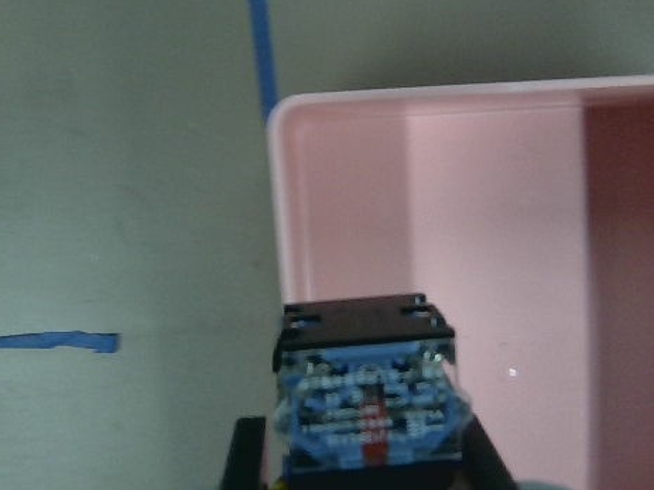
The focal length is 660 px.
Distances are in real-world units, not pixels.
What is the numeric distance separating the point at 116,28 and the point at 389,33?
14.6 centimetres

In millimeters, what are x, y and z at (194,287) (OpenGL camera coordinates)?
(-75, -24, -369)

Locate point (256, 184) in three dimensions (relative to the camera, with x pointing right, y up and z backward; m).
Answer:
(-0.039, 0.034, -0.359)

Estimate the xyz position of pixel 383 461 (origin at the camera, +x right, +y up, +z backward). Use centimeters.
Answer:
(1.1, -4.1, -12.6)

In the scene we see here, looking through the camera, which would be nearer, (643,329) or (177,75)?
(177,75)

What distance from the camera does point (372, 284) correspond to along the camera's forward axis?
370 mm

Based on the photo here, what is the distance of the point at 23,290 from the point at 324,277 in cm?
17.1

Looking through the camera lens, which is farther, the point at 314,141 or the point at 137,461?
the point at 137,461

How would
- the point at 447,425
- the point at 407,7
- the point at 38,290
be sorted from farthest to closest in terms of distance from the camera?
the point at 38,290 → the point at 407,7 → the point at 447,425

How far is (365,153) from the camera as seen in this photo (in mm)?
356

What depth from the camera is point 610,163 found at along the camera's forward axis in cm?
36.1

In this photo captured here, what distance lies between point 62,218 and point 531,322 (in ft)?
0.89

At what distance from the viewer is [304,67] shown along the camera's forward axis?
0.35 meters

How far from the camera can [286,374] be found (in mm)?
128

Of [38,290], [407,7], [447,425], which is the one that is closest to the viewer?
[447,425]

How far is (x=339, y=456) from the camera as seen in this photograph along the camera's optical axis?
0.417ft

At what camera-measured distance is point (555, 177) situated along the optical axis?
36.2 cm

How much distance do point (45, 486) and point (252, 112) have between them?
25.2 centimetres

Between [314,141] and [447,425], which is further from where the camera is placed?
[314,141]

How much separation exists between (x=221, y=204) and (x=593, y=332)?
0.729ft

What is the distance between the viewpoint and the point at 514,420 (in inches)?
15.21

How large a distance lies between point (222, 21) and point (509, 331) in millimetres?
233

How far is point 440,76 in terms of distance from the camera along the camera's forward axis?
0.35 m
